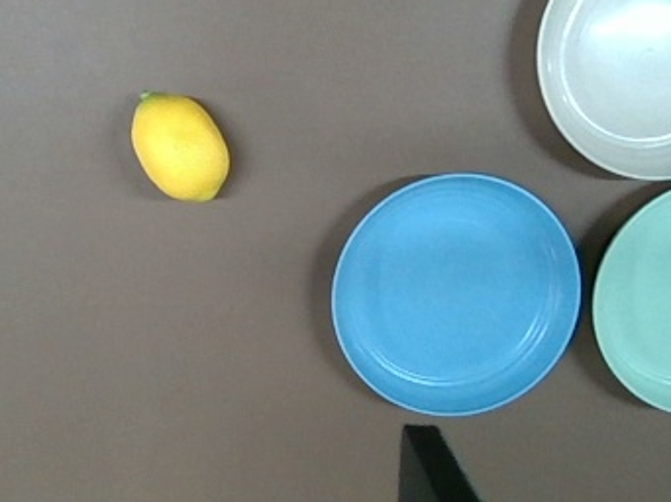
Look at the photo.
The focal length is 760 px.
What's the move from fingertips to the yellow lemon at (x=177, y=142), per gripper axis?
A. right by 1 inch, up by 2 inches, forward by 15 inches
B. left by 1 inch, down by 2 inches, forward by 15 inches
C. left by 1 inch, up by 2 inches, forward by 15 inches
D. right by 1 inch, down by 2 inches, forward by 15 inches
C. left by 1 inch, up by 2 inches, forward by 15 inches
